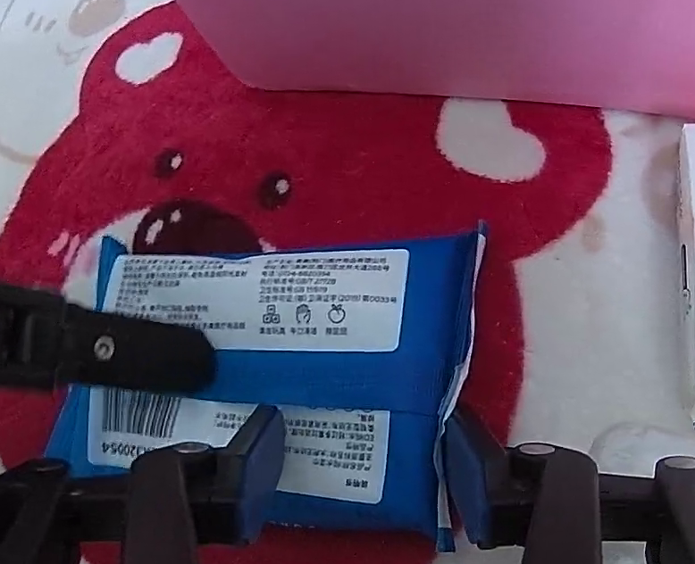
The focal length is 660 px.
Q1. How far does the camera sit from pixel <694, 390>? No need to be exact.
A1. 13 cm.

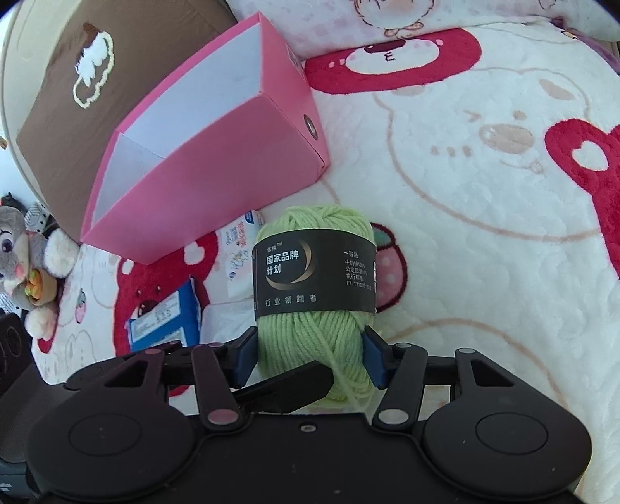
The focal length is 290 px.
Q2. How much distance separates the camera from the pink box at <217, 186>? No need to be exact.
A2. 24 cm.

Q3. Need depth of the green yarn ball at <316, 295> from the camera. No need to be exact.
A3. 12 cm.

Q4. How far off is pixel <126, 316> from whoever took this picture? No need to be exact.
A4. 35 cm.

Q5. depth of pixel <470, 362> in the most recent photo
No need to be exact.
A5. 8 cm.

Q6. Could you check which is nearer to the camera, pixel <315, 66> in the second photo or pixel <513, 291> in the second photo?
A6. Pixel <513, 291> in the second photo.

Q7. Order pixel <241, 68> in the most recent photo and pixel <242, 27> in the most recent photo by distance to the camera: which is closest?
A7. Pixel <242, 27> in the most recent photo.

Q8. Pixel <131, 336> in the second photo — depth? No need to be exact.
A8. 30 cm.

